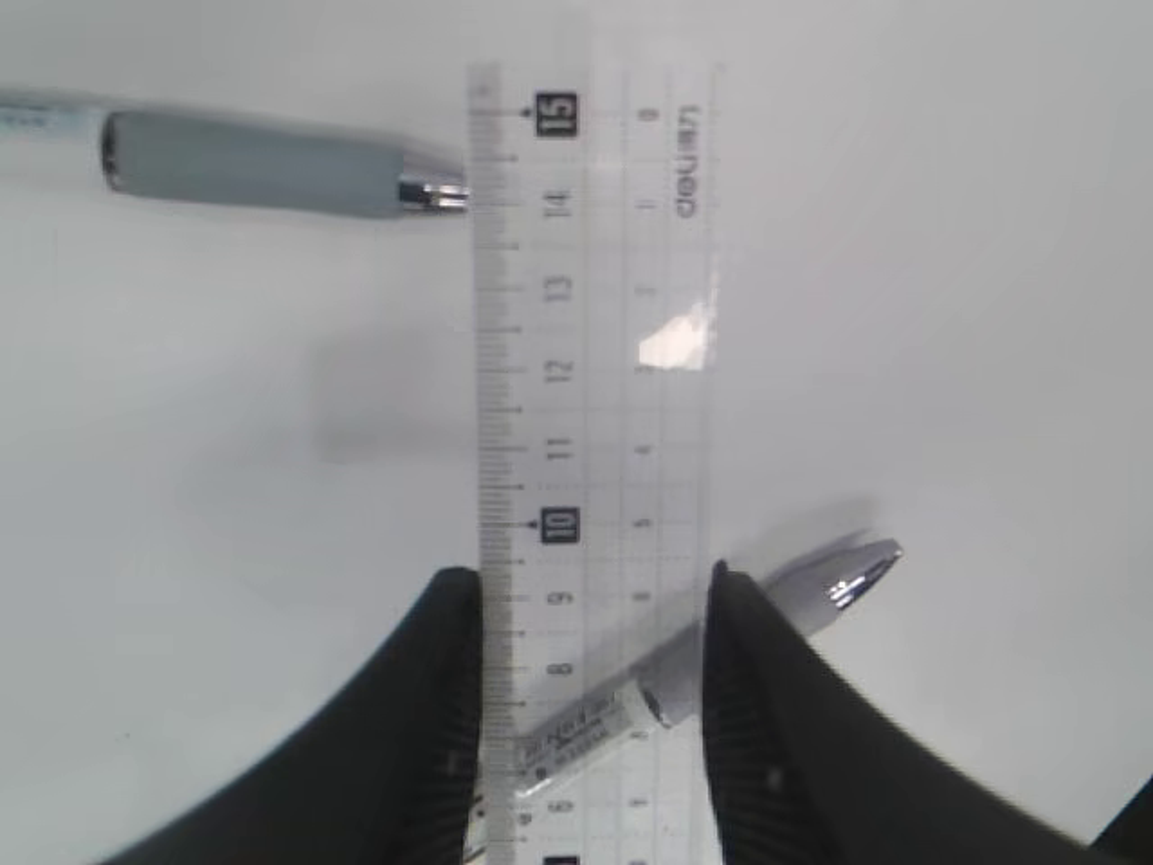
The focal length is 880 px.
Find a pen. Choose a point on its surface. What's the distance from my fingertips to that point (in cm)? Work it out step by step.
Where the fingertips would meet: pixel (594, 636), depth ≈ 12.0 cm
Pen: pixel (150, 154), depth ≈ 12.7 cm
Forward = object depth - fingertip depth = 12.7 - 12.0 = 0.7 cm
Right of the fingertips ≈ -6.3 cm
Down from the fingertips ≈ -6.7 cm
Straight-line distance = √(forward² + right² + down²) = √(0.7² + (-6.3)² + (-6.7)²) = 9.2 cm
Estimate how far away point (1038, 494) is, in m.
0.17
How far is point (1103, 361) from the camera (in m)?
0.17
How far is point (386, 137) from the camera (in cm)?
13.6
